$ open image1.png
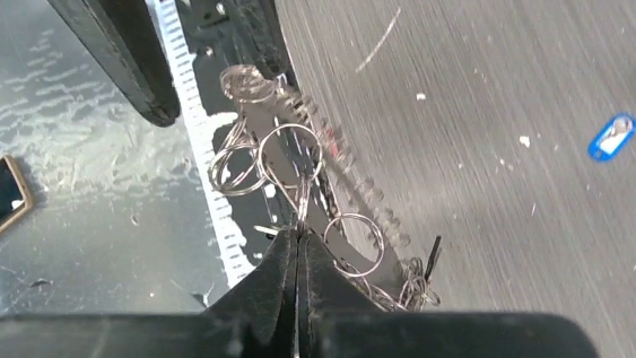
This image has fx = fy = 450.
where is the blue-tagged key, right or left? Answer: Right.
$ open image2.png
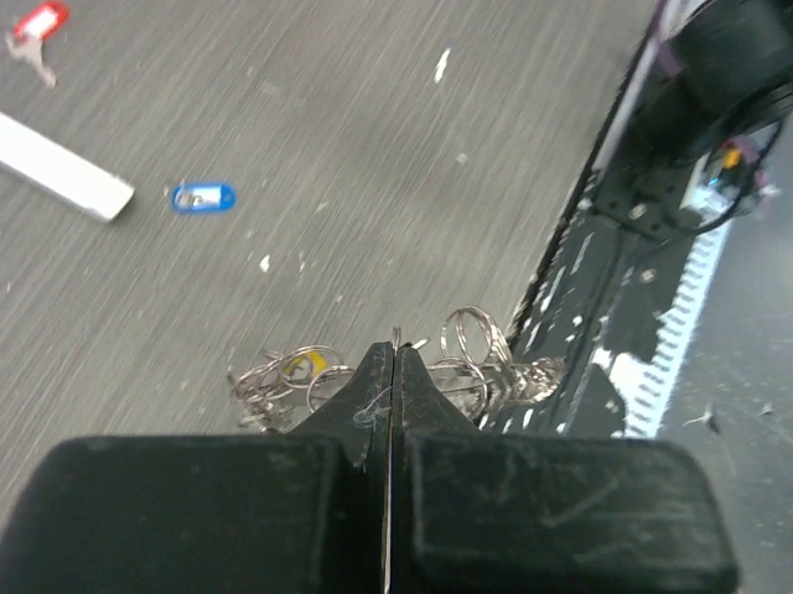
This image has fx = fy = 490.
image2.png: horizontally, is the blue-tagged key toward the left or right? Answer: Left.
